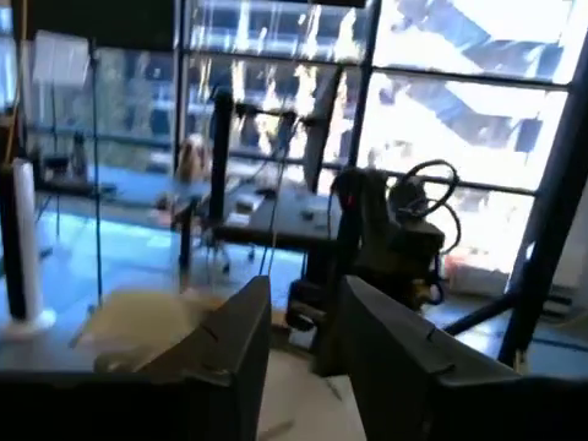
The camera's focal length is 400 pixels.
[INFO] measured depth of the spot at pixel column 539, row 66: 3.1 meters
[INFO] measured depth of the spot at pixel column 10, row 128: 1.9 meters
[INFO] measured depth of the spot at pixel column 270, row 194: 1.6 meters
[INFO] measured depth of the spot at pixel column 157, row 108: 3.4 meters
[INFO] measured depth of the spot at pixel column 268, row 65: 3.2 meters
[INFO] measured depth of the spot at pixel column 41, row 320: 2.3 meters
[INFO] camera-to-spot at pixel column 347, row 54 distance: 3.2 meters
